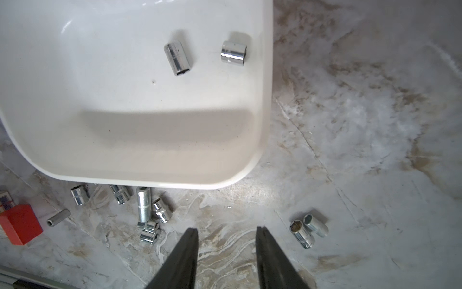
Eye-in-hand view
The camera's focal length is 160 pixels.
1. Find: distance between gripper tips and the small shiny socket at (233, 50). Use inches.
5.4
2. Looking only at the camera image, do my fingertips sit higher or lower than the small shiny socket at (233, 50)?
lower
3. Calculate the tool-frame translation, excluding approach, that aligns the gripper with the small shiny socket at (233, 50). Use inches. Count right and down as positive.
[0.1, -3.6]
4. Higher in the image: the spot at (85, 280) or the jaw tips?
the jaw tips
